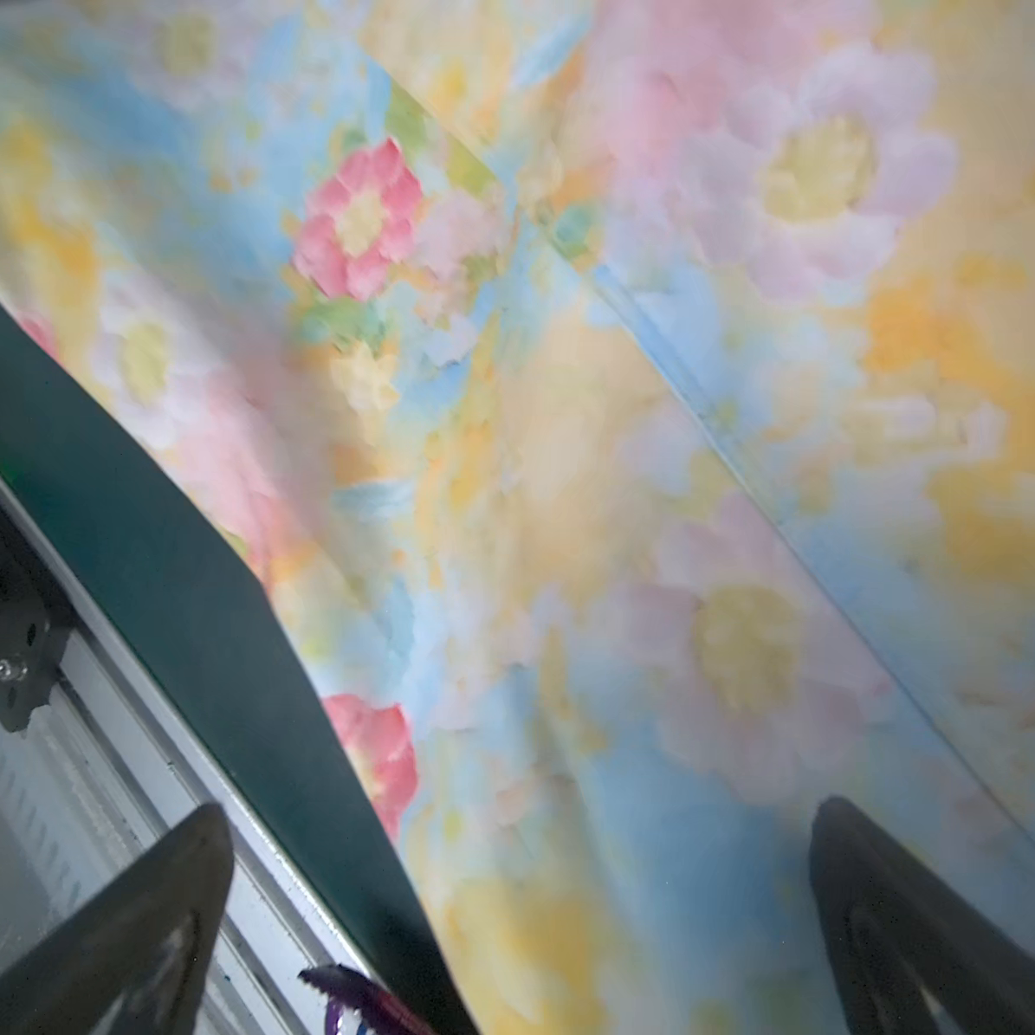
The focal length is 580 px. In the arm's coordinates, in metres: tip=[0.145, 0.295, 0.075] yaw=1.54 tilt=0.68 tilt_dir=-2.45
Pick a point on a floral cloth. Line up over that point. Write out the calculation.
Floral cloth: at (723, 377)
Where the gripper would land: (602, 745)
Offset right in the picture ≈ 0.027 m
Offset up in the picture ≈ 0.078 m
Picture right, in the arm's axes = (cos(yaw), sin(yaw)) = (cos(1.54), sin(1.54)) = (0.031, 1.000)
Picture up, in the arm's axes = (-sin(yaw), cos(yaw)) = (-1.000, 0.031)
Move = offset right × picture right + offset up × picture up = 0.027 × (0.031, 1.000) + 0.078 × (-1.000, 0.031) = (-0.077, 0.029) m
Goal = tip + move = (0.145, 0.295) + (-0.077, 0.029) = (0.068, 0.324) m
Length of the move = √((-0.077)² + 0.029²) = 0.082 m
Lined up before moving (within 0.02 m)? 0.082 ≥ 0.02, so no
